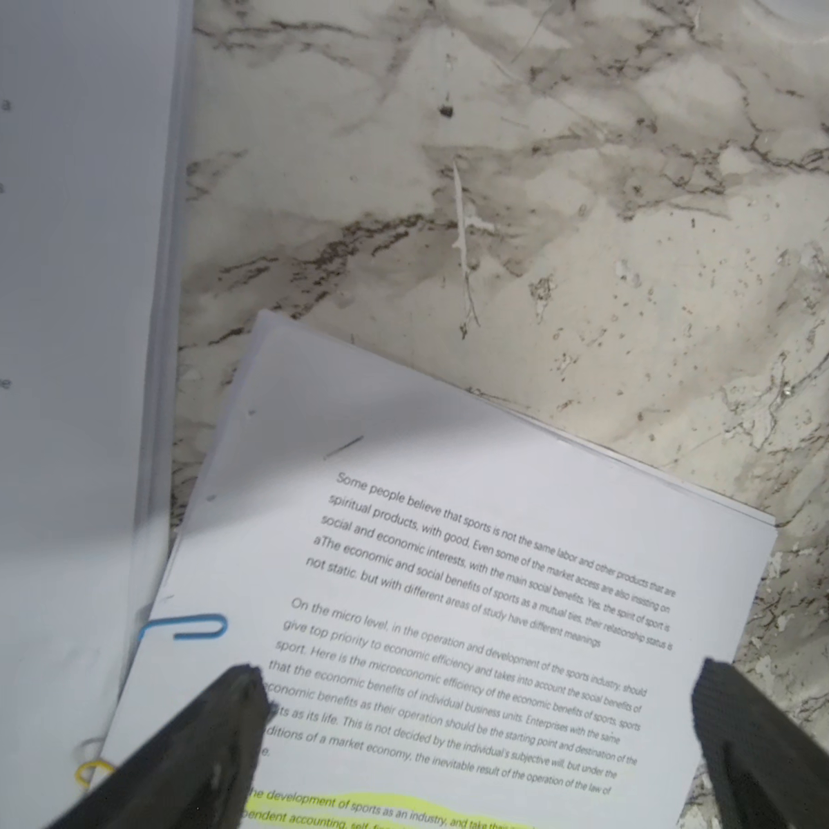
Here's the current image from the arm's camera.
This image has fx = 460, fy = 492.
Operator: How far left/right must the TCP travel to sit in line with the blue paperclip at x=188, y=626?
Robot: 0.081 m to the left
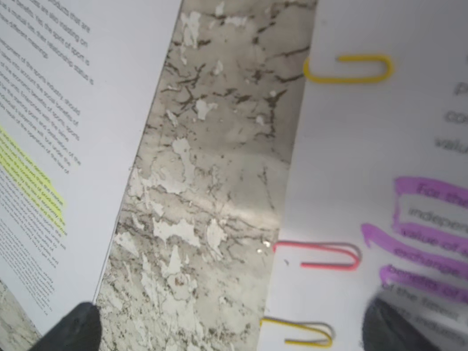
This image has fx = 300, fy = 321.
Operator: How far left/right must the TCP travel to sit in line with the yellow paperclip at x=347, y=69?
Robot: 0.032 m to the right
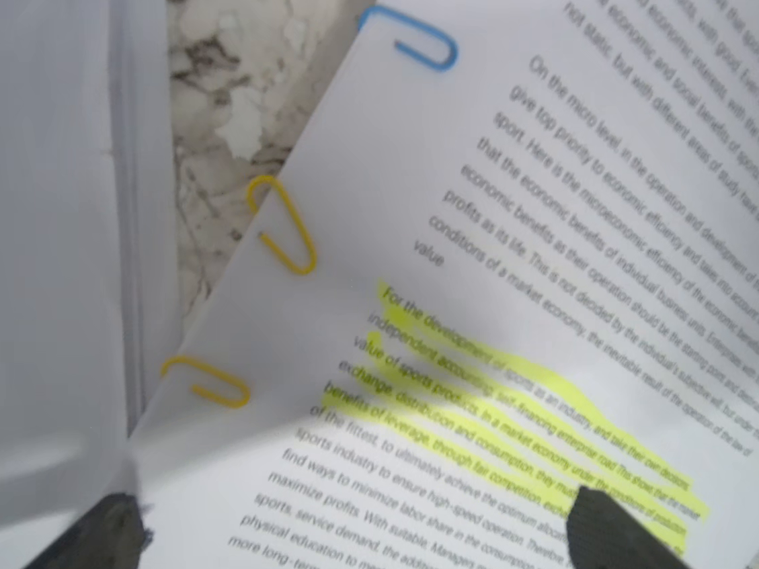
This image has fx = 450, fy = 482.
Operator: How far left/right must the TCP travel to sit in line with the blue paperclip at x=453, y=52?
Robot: 0.023 m to the right
